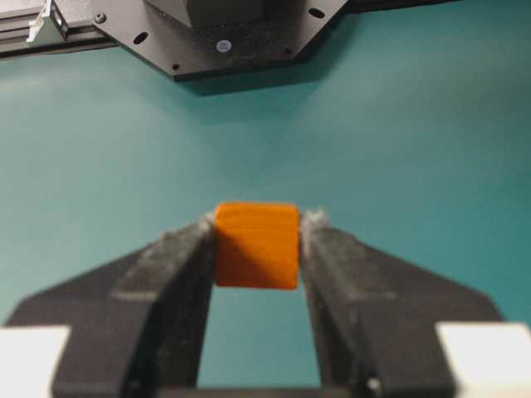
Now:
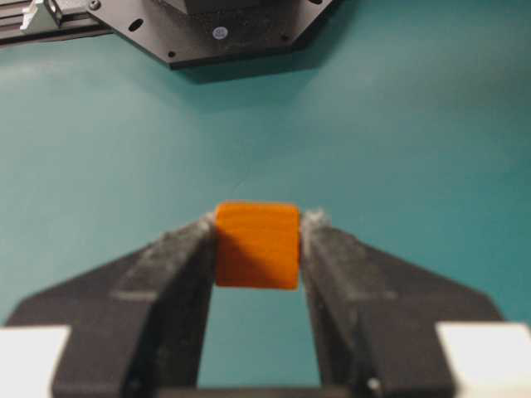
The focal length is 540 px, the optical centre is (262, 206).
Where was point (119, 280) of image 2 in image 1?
on the gripper
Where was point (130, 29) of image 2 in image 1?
[135, 42]
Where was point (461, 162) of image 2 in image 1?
[463, 174]
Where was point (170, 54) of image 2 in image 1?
[174, 67]
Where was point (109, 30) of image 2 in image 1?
[114, 43]
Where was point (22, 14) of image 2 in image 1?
[29, 27]
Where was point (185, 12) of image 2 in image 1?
[189, 26]
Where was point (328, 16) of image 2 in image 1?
[331, 29]
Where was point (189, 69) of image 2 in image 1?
[193, 81]
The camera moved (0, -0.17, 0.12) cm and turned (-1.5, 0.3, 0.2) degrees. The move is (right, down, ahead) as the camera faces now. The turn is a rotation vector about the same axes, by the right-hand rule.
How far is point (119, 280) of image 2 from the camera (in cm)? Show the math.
Same point in image 1: it moves with the camera, so can't triangulate
Depth ~ 9.0 cm
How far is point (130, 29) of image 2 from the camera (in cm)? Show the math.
Same point in image 1: (135, 42)
Lens distortion: small
Without the rotation = (135, 42) rotated by (1.5, -0.3, -0.2) degrees = (130, 27)
Disparity in y = 27 - 29 = -2 px, too small to triangulate
Depth ~ 34.7 cm
